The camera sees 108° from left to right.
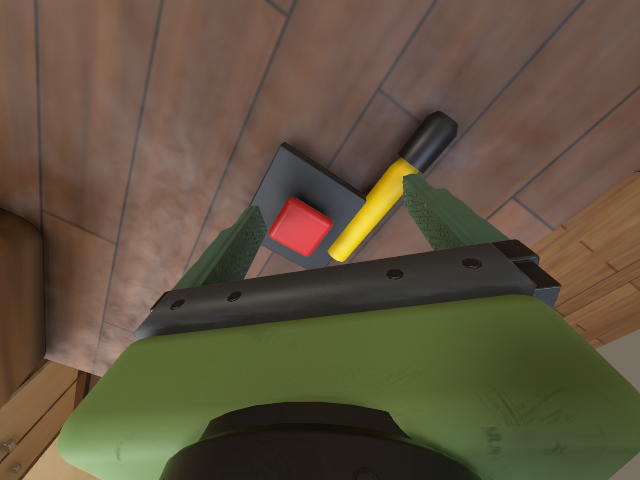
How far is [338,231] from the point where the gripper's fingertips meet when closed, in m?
0.051

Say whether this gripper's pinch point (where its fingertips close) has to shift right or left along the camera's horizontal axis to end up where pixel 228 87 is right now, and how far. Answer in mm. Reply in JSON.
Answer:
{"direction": "left", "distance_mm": 81}

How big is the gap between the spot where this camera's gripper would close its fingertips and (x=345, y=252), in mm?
67

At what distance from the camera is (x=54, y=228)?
271mm

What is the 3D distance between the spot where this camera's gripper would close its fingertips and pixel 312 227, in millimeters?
30

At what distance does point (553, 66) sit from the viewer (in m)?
0.170

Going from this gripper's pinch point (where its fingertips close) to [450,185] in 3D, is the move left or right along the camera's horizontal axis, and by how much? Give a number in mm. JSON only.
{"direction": "right", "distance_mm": 113}

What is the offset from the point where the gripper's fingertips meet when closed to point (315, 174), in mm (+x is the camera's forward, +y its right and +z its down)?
(19, -12, -29)

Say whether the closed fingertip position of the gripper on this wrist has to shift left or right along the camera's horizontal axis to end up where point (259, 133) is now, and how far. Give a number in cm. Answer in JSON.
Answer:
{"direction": "left", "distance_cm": 6.1}

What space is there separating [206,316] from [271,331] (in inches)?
0.97

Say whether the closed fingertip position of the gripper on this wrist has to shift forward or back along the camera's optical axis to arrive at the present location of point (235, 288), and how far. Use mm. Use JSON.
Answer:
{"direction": "back", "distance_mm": 105}

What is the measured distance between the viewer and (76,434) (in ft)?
0.160

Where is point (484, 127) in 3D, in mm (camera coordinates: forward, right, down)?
(192, 135, -92)

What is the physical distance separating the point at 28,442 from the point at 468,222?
2.849 metres

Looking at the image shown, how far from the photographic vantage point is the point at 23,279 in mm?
274

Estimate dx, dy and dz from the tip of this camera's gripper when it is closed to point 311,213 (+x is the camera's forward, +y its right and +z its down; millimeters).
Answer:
(16, -15, 5)

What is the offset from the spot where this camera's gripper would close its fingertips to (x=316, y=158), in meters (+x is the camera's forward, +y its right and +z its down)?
(0.030, -0.011, -0.047)

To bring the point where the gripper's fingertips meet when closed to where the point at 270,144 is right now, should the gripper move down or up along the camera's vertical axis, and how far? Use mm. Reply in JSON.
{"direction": "up", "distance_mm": 58}

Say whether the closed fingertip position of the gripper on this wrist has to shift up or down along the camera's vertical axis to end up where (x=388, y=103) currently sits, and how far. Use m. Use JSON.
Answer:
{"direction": "up", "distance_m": 0.082}

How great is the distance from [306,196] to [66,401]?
2.827 meters
